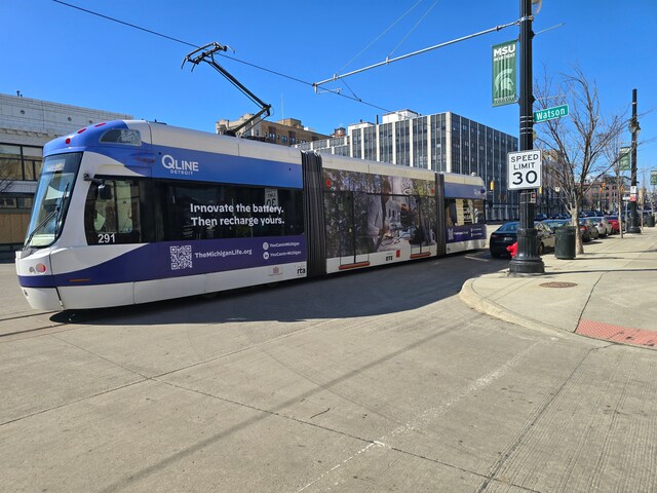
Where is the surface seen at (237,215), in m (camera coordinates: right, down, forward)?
(-2.09, -0.72, 10.24)

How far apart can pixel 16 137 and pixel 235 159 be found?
31085 mm

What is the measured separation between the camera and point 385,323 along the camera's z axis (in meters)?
7.71

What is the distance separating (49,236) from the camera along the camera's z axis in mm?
7836

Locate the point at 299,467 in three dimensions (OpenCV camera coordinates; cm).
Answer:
(-21, 158, 318)

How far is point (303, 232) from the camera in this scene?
12.0 meters

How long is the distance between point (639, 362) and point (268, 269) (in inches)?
301

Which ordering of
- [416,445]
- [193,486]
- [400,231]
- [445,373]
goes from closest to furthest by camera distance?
[193,486]
[416,445]
[445,373]
[400,231]

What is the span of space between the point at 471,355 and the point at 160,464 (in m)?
4.03

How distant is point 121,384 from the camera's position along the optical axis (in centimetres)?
494

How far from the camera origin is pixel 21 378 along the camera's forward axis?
5.18 metres

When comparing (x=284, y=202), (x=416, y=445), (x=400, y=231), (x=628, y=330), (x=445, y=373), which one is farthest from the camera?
(x=400, y=231)

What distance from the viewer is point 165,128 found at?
29.5 ft

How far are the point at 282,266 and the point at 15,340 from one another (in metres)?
5.86

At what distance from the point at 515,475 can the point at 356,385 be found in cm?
200

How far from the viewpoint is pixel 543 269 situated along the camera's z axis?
1214cm

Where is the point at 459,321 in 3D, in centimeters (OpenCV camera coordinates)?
(228, 131, 777)

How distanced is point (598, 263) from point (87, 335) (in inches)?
588

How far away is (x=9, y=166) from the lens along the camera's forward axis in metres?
32.0

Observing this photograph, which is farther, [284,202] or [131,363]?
[284,202]

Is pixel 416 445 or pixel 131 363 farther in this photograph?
pixel 131 363

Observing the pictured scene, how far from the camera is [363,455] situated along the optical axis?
335cm

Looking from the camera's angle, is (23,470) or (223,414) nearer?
(23,470)
